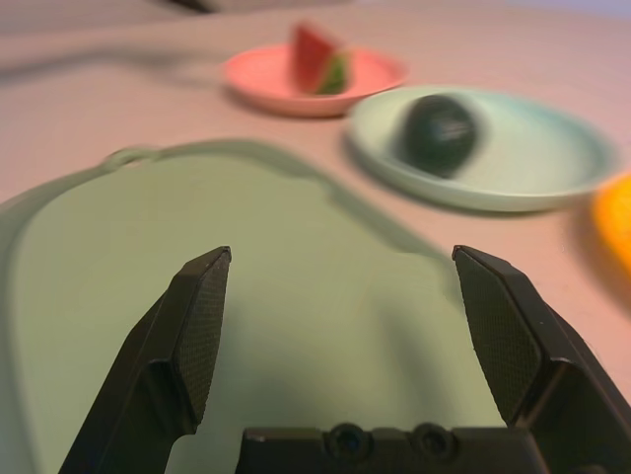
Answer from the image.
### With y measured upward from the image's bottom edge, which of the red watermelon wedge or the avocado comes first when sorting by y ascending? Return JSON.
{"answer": "the avocado"}

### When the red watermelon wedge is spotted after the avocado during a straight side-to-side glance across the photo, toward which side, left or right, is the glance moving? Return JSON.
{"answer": "left"}

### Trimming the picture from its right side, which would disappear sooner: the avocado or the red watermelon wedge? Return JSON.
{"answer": "the avocado"}

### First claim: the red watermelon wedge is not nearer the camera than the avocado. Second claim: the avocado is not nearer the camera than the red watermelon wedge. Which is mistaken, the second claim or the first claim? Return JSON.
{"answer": "the second claim"}

